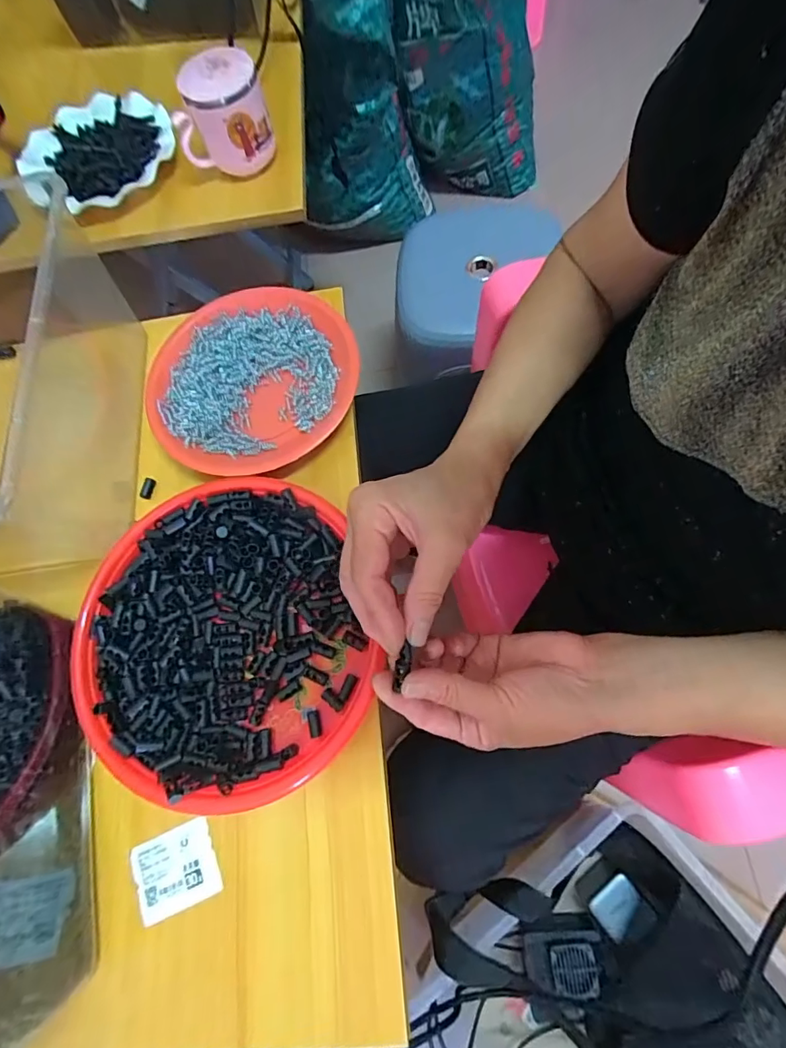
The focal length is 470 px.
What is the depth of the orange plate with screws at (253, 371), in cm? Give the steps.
Edges: (147, 382), (359, 382)
Physical span: about 19.7 cm
Apparent span = 359 - 147 = 212 px
Depth = focal length * physical span / apparent span = 470 * 19.7 / 212 = 43.7 cm
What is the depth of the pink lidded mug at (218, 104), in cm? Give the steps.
Edges: (228, 46), (228, 175)
Physical span: about 13.8 cm
Apparent span = 175 - 46 = 129 px
Depth = focal length * physical span / apparent span = 470 * 13.8 / 129 = 50.3 cm
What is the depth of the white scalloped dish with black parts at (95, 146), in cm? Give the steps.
Edges: (19, 153), (175, 153)
Physical span: about 18.7 cm
Apparent span = 175 - 19 = 156 px
Depth = focal length * physical span / apparent span = 470 * 18.7 / 156 = 56.3 cm
